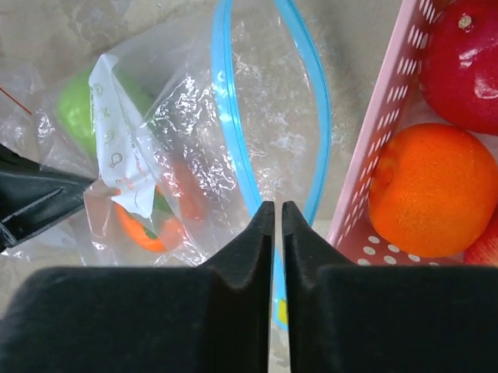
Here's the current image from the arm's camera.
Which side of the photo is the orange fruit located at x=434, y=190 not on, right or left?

left

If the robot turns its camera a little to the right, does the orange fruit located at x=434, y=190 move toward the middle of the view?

yes

